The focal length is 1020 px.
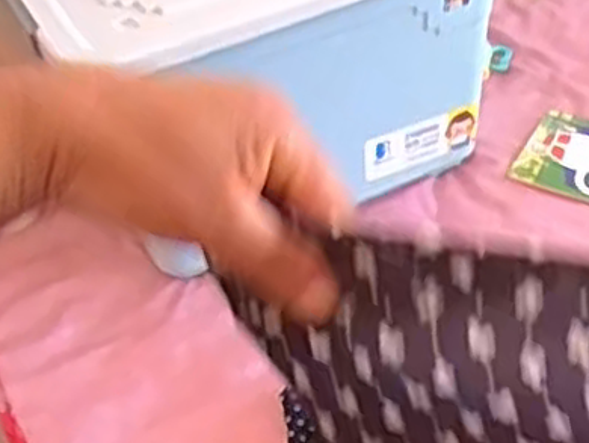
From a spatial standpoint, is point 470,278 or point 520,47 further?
point 520,47

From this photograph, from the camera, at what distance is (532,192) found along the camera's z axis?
1199mm

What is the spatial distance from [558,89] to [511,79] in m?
0.072

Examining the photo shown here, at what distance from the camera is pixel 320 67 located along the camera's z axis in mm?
1056

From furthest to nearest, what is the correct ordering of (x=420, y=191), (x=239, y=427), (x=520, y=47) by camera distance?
(x=520, y=47) > (x=420, y=191) > (x=239, y=427)

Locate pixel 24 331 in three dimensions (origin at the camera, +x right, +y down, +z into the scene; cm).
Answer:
(-29.7, 12.4, 116.1)

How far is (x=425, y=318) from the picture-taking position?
1.068 feet

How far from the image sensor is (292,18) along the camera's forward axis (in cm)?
102.3

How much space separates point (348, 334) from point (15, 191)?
11.5 centimetres

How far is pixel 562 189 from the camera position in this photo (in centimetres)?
119.9

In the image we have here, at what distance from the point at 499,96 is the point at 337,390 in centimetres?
106.3

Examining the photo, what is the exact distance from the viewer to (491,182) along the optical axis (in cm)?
122.0

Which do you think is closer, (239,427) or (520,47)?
(239,427)

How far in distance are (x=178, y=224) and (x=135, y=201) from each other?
15 mm

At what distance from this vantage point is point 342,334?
13.68 inches

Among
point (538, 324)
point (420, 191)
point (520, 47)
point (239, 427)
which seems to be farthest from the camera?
point (520, 47)

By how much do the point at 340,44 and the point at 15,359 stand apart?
0.483m

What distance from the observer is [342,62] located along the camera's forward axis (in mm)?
1069

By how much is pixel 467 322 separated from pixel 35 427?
2.708ft

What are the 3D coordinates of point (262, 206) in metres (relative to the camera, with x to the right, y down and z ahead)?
(-0.010, -0.005, 0.334)

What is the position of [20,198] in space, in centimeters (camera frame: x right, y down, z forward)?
(-8.3, -0.6, 32.2)

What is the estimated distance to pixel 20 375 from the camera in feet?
3.633
